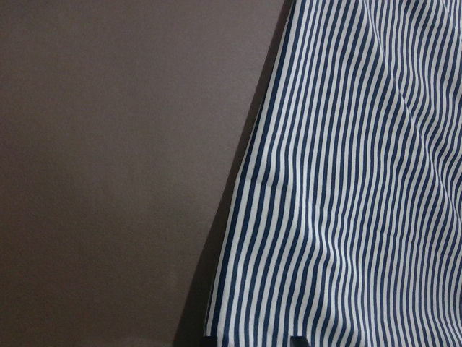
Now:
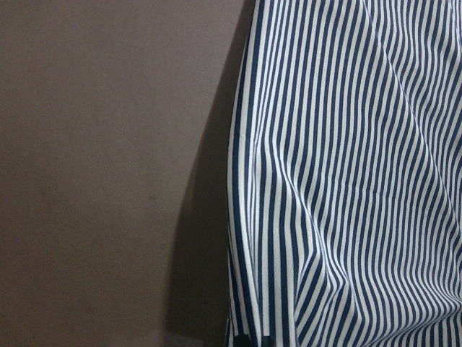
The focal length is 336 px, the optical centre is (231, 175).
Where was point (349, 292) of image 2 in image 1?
[365, 343]
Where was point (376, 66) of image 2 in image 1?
[393, 116]
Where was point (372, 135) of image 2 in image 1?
[388, 183]
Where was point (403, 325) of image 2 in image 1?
out of view
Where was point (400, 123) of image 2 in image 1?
[415, 171]
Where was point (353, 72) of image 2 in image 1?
[370, 122]
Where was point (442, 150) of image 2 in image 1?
[455, 195]
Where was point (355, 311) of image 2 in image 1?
out of view
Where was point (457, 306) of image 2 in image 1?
out of view
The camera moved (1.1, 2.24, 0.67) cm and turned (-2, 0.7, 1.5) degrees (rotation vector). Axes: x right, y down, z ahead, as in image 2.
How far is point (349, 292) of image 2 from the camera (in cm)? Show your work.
In image 1: (365, 343)
Lens distortion: small
Without the rotation = (365, 343) rotated by (2, -0.7, -1.5) degrees = (362, 324)
Parallax in y = 324 - 292 = 32 px
Pixels from centre = 324 - 175 = 149 px
Depth = (focal length * move down - pixels from centre * move ahead) / parallax = (336 * 2.24 - 149 * 0.67) / 32 = (752.64 - 99.83) / 32 = 652.81 / 32 = 20.4 cm
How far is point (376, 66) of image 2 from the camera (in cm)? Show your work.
In image 1: (393, 116)
Lens distortion: small
Without the rotation = (393, 116) rotated by (2, -0.7, -1.5) degrees = (387, 100)
Parallax in y = 100 - 66 = 34 px
Pixels from centre = 100 - 175 = -75 px
Depth = (focal length * move down - pixels from centre * move ahead) / parallax = (336 * 2.24 - (-75) * 0.67) / 34 = (752.64 - (-50.25)) / 34 = 802.89 / 34 = 23.6 cm
